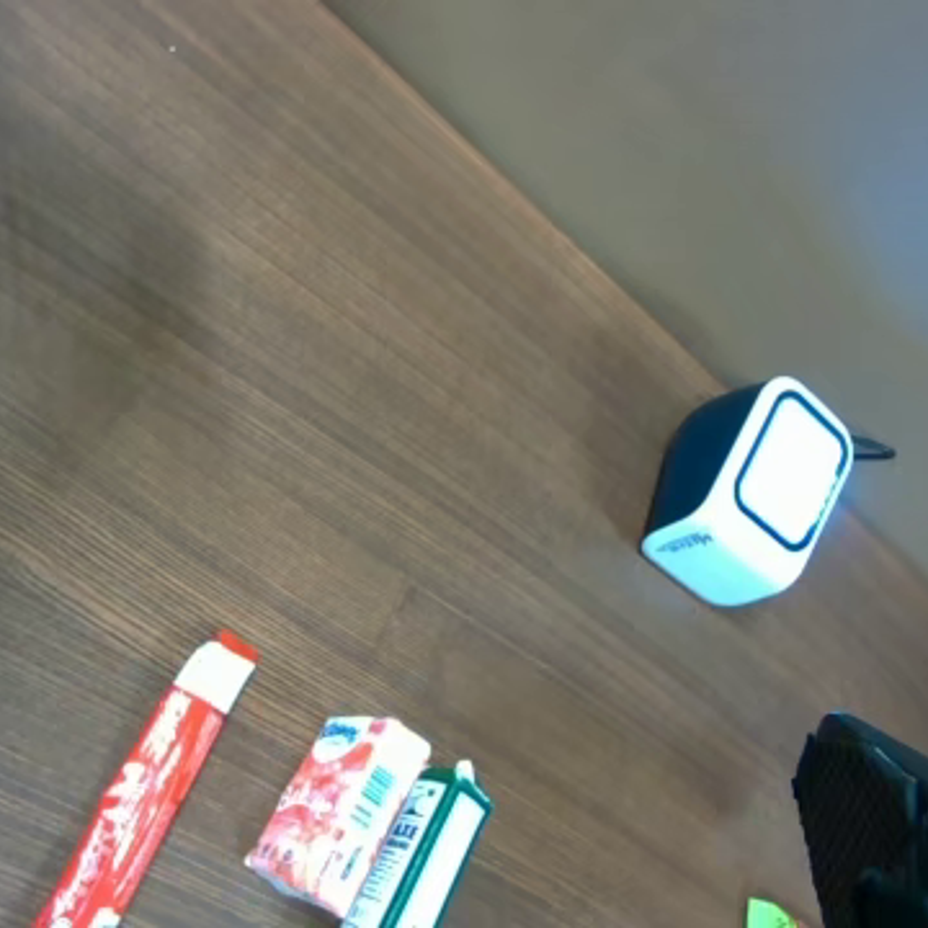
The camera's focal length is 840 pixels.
In the picture from the camera on the wrist, what's the up/down difference between the long red packet at column 155, row 777 and the gripper's direction line in centimeters? Return JSON. Use signs: + is up.
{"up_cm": -18.5}
What is the projected distance from the fingertips to the long red packet at column 155, row 777 along the approach direction in centimeters? Return JSON.
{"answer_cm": 17.2}
Looking at the image, is the long red packet at column 155, row 777 situated on the gripper's left or right? Return JSON.
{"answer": "left"}
